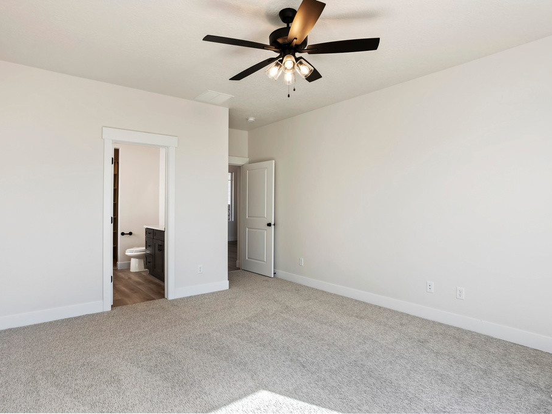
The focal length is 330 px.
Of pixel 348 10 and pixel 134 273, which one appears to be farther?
pixel 134 273

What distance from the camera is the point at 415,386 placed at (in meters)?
2.24

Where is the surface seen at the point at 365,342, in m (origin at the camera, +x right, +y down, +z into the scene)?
(0.79, 1.21, 2.95)

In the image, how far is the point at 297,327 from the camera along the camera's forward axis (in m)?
3.29

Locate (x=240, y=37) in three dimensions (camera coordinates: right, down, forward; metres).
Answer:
(-0.31, -1.43, 2.77)

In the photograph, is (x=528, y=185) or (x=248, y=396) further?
(x=528, y=185)

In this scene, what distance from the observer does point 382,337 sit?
308 centimetres

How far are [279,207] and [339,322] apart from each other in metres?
2.48

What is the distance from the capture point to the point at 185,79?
3639mm

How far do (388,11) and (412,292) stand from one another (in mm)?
2829

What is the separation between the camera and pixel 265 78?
3610 millimetres

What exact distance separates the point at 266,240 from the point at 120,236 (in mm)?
2872

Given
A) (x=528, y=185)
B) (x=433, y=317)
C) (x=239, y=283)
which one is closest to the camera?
(x=528, y=185)

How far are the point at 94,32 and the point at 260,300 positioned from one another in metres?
3.31

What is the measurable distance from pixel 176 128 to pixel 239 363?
120 inches

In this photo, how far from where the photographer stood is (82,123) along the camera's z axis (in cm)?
359

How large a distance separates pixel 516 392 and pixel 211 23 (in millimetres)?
3389

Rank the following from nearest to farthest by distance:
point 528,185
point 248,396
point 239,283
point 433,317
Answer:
point 248,396, point 528,185, point 433,317, point 239,283

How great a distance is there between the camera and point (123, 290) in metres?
4.61

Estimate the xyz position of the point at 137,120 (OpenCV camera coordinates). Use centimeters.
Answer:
(-171, -107, 400)

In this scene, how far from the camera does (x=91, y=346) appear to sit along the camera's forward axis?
2.78 metres

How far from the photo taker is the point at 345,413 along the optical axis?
1937 mm
